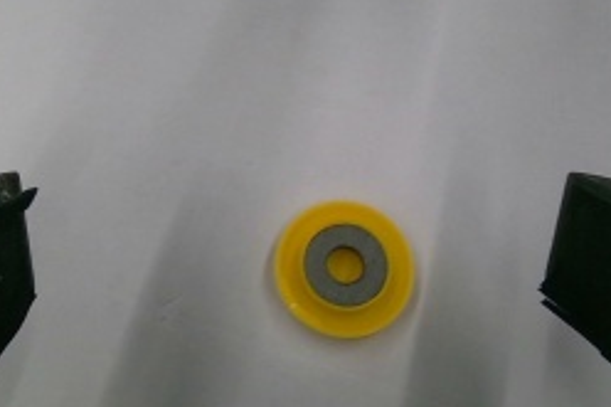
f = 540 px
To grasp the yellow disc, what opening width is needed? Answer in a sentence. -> I'd estimate 0.029 m.
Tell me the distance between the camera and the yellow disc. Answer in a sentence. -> It's about 0.110 m away.
